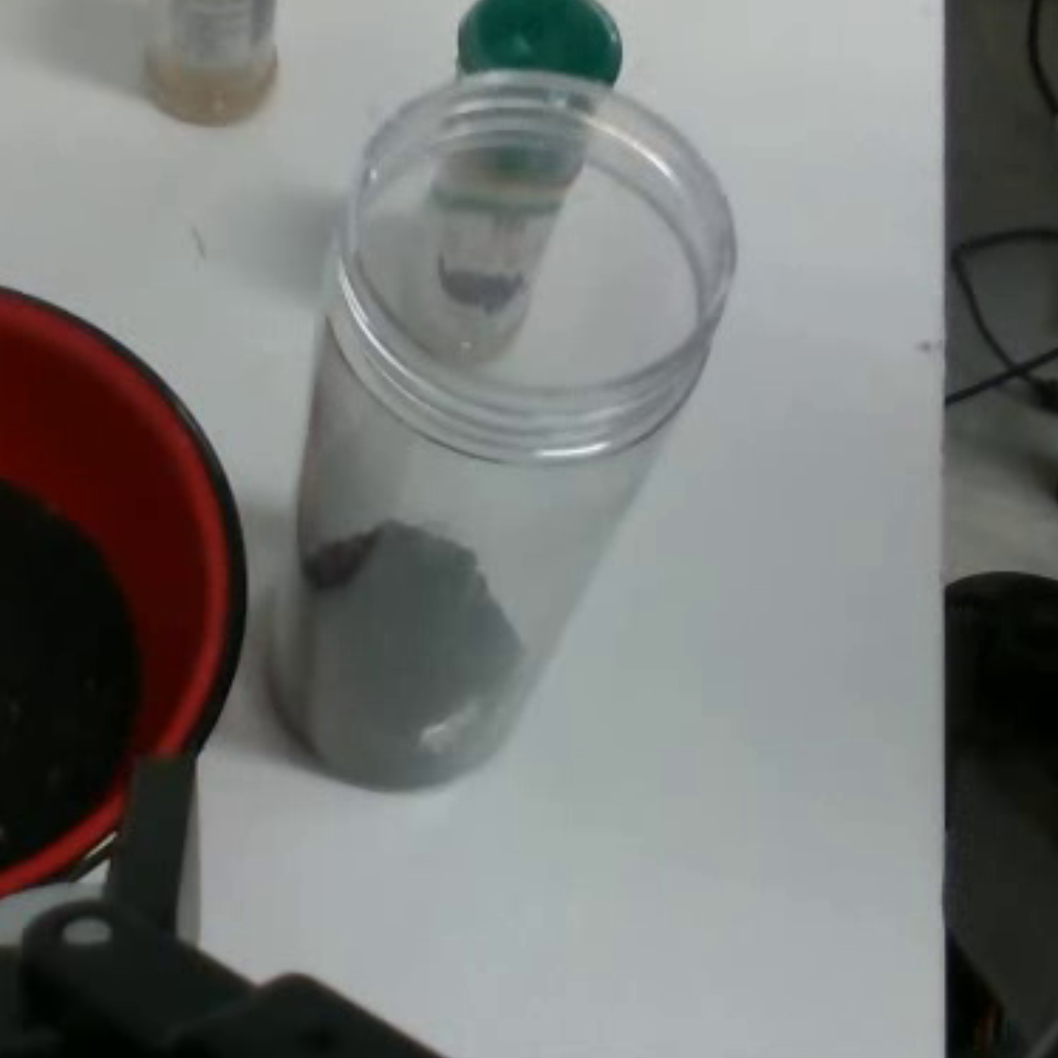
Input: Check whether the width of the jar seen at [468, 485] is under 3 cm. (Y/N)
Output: N.
